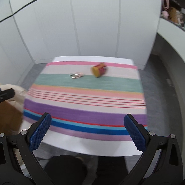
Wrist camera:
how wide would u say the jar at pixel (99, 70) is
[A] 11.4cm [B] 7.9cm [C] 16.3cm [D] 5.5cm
B
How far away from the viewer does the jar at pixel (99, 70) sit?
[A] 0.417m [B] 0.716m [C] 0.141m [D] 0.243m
A
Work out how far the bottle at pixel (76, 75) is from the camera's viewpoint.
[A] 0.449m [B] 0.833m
A
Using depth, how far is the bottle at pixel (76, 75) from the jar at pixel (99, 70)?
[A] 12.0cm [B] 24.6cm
A
